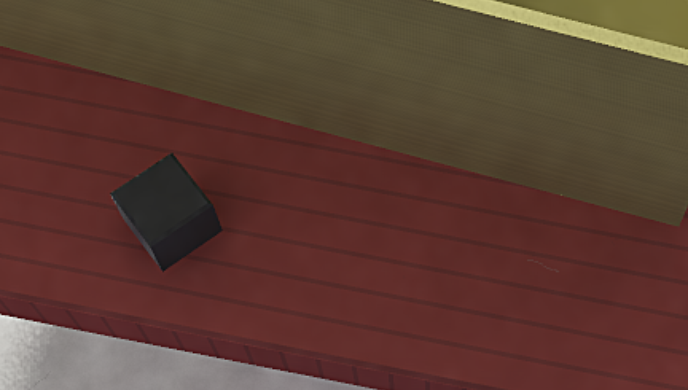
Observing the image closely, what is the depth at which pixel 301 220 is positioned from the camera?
53.2 centimetres

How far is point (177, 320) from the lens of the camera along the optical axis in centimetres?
51.8

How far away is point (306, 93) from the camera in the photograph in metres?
0.520

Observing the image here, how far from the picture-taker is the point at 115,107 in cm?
55.7

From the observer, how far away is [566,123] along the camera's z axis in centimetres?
47.5

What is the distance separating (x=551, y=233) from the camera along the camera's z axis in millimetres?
523
